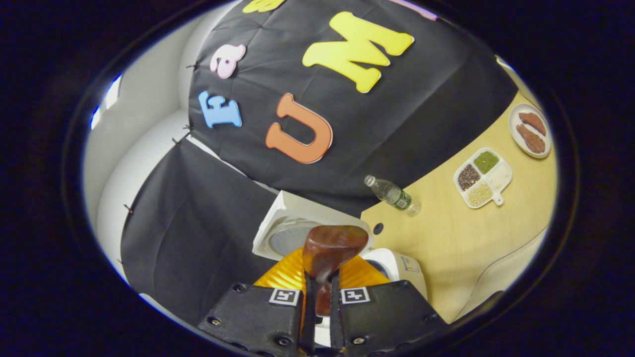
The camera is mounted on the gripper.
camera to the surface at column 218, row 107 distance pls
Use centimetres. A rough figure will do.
67
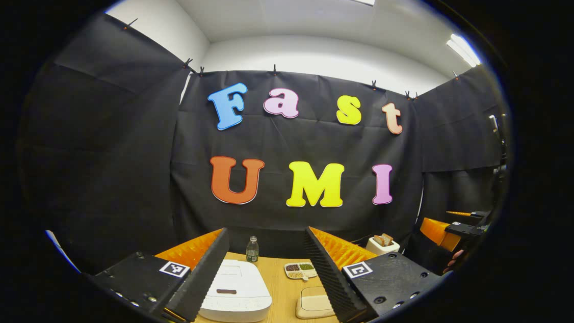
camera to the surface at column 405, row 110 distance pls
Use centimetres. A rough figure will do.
93
